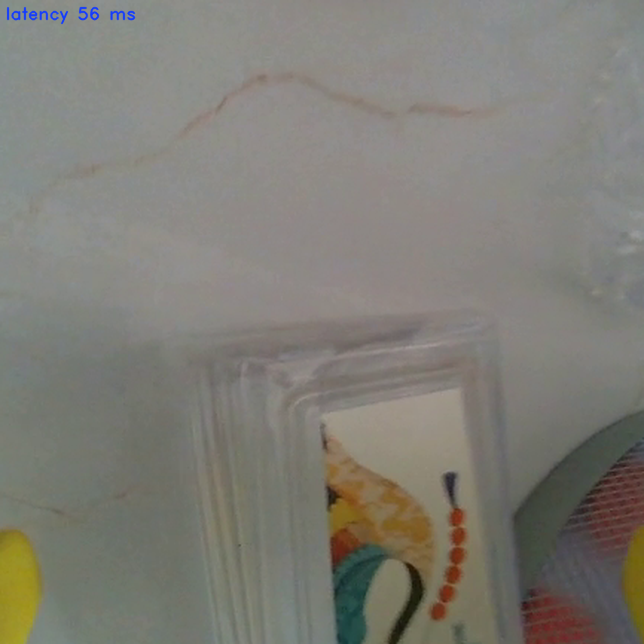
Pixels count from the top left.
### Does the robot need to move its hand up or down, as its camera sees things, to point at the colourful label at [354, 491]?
Up

